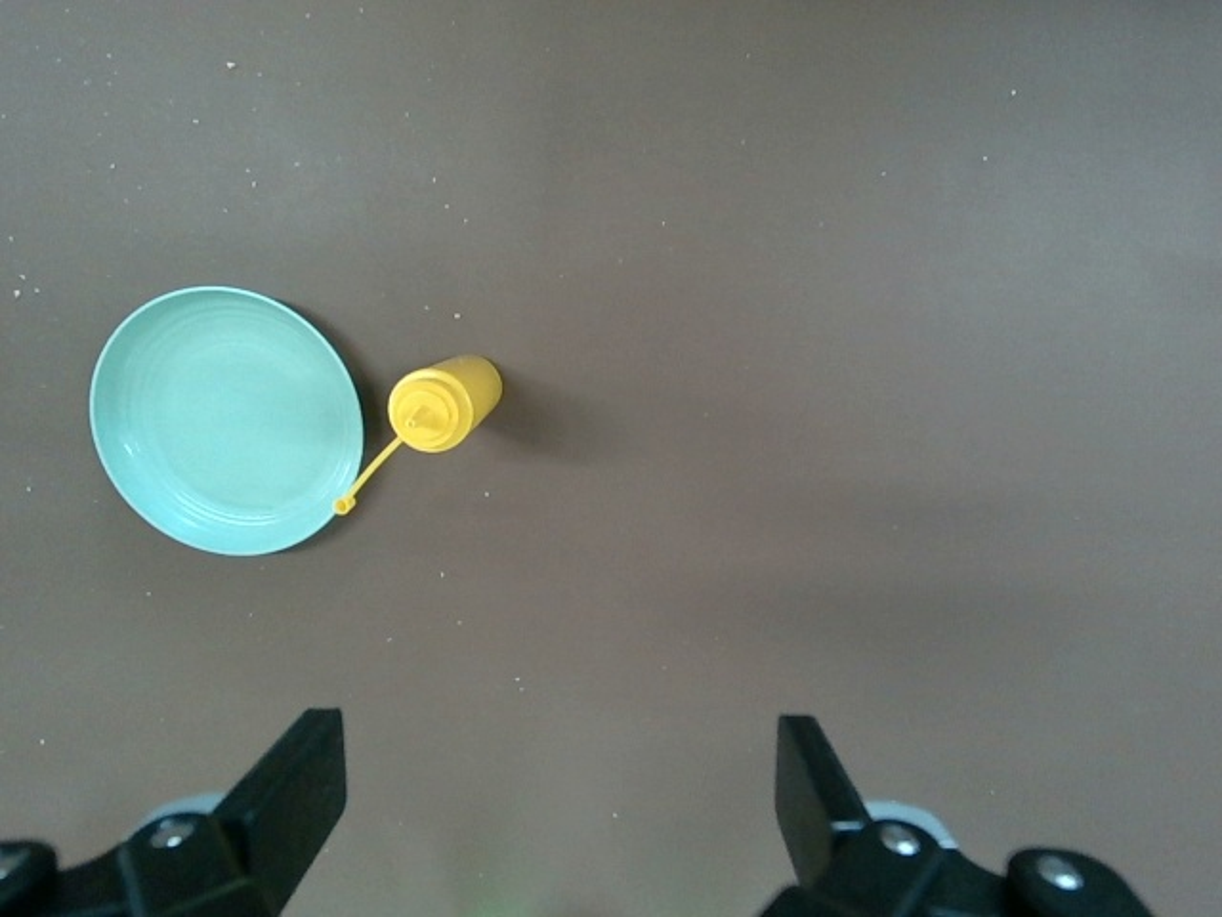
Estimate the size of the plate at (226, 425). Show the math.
Real span ≈ 19.3 cm
Edge pixels: (103, 349), (344, 489)
Span in the image = sqrt((344 - 103)^2 + (489 - 349)^2) = 279 px
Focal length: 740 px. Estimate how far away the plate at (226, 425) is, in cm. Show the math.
Depth = focal length * real span / span in the image = 740 * 19.3 / 279 = 51.2 cm
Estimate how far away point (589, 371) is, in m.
0.552
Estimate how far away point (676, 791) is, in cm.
62.9
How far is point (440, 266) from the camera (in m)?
0.535
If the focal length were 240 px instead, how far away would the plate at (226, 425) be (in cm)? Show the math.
Depth = focal length * real span / span in the image = 240 * 19.3 / 279 = 16.6 cm
